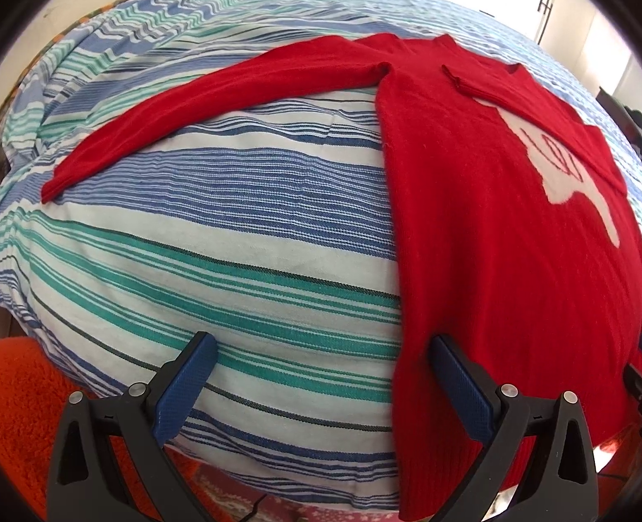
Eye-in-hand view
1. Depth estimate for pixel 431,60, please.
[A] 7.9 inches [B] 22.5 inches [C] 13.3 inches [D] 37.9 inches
[A]
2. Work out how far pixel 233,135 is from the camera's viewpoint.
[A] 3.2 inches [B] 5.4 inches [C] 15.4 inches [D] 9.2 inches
[B]
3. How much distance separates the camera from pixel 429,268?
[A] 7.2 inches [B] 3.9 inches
[B]
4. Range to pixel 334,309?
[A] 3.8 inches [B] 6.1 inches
[A]
